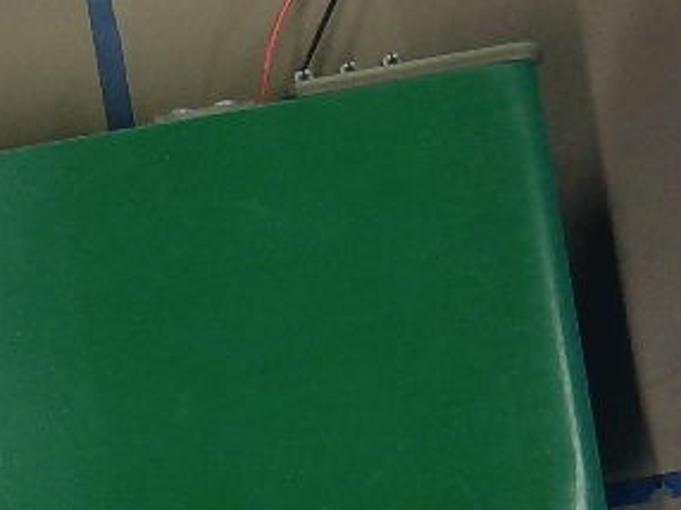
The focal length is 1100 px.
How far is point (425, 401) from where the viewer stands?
1.160ft

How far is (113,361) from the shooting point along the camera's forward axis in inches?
13.58

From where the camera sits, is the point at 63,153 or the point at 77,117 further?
the point at 77,117

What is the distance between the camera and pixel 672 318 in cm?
43.5

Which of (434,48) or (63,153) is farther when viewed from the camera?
(434,48)

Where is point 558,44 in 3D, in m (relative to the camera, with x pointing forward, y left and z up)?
(0.436, -0.081, 0.078)

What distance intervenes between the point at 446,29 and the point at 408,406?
155 mm

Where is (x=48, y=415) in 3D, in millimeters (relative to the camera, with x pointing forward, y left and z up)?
(342, 93, -51)

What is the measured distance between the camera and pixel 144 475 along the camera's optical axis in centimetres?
34.4

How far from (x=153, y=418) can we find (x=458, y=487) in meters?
0.10

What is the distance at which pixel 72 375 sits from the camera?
1.127 ft

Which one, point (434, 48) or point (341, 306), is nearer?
point (341, 306)

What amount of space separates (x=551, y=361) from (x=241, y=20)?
17.4 cm

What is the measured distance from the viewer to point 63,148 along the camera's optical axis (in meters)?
0.34

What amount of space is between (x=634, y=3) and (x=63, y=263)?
23.9cm

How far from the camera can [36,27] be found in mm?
417

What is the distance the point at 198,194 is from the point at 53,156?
0.05 m

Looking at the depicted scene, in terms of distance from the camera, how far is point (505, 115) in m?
0.36

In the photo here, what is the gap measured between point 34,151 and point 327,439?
0.13m

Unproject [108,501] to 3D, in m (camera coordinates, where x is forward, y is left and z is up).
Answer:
(0.342, 0.074, -0.079)

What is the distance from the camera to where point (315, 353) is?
35.1 cm
